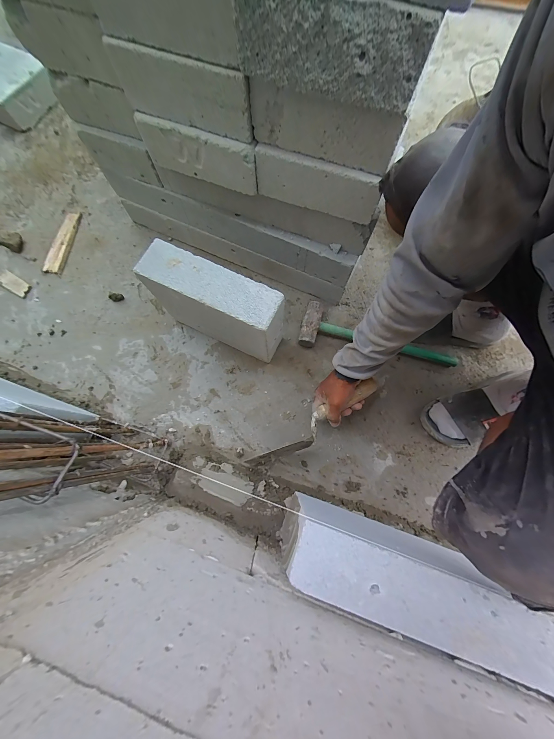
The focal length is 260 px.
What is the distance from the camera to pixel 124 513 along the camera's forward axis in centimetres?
38.0

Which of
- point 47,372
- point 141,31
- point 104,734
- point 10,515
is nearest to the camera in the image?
point 104,734

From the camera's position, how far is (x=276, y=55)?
11.10 inches

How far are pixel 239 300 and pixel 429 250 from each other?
0.272m

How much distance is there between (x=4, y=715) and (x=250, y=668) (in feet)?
0.504

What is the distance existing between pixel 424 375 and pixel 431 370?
0.023 m

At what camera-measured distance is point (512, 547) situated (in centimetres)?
24.7

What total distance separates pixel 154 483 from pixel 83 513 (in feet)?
0.681

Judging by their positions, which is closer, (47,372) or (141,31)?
(141,31)

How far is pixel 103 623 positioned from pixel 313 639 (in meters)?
0.201

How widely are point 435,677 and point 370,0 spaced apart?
66.3 centimetres

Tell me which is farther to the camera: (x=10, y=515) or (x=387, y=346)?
(x=387, y=346)

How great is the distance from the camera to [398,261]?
1.112 ft

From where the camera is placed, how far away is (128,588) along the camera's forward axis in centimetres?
24.5

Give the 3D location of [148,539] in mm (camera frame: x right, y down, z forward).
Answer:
(-167, 220, 341)

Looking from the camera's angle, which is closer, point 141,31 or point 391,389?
point 141,31

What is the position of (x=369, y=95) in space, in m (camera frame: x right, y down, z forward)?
(0.101, -0.299, 0.288)

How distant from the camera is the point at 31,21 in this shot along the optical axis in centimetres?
40.7

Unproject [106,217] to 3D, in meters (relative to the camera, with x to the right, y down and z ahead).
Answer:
(-0.483, -0.430, 0.747)

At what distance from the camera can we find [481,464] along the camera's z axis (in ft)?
1.029

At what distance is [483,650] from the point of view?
0.296m

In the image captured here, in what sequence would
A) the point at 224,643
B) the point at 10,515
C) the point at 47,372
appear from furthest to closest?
the point at 47,372, the point at 10,515, the point at 224,643

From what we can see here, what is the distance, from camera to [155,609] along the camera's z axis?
0.762 ft
